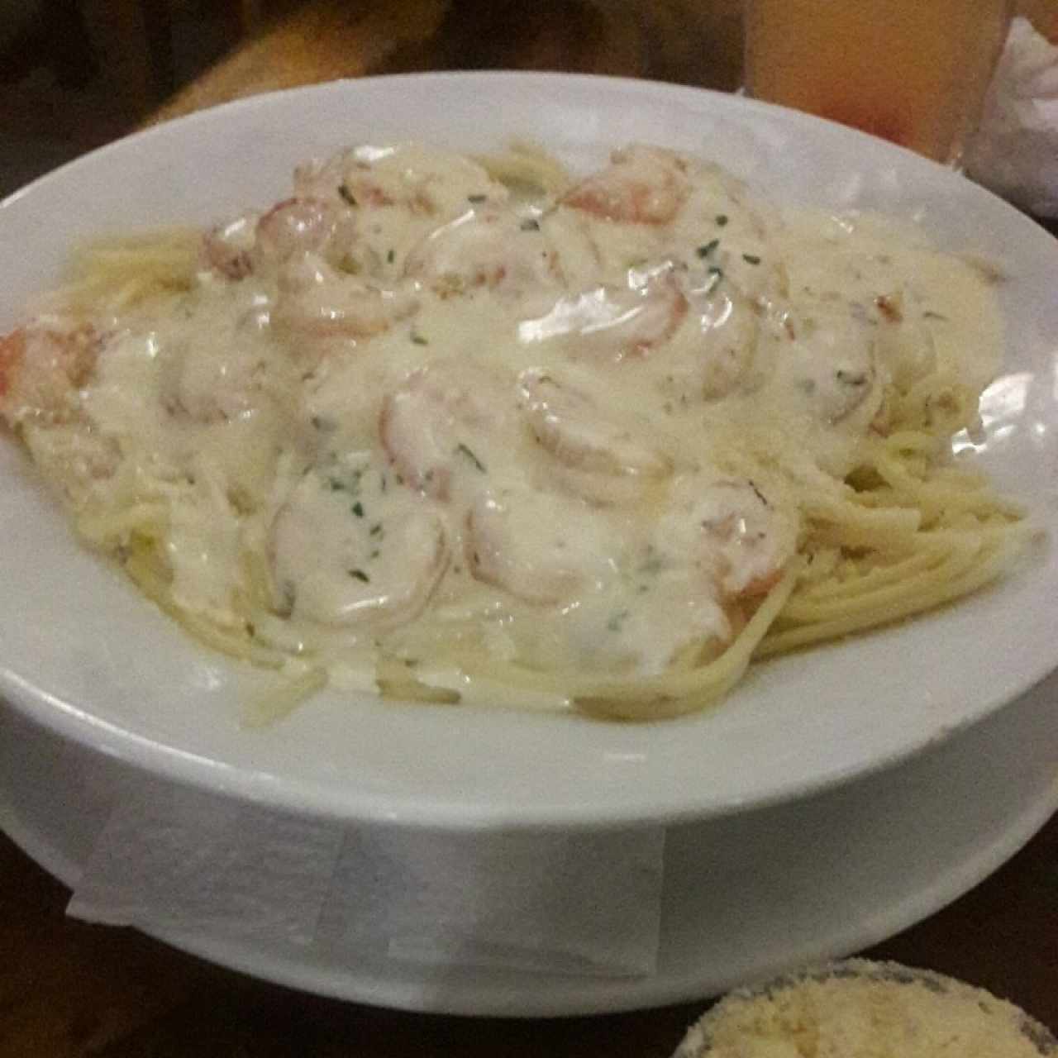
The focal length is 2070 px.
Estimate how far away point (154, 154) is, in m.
0.58
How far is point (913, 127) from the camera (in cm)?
68.4
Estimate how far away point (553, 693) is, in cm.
43.1
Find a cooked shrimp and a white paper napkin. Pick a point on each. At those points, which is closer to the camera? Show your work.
Cooked shrimp: at (400, 182), depth ≈ 54.4 cm
White paper napkin: at (377, 884), depth ≈ 42.3 cm
Depths: 42.3 < 54.4
Answer: white paper napkin
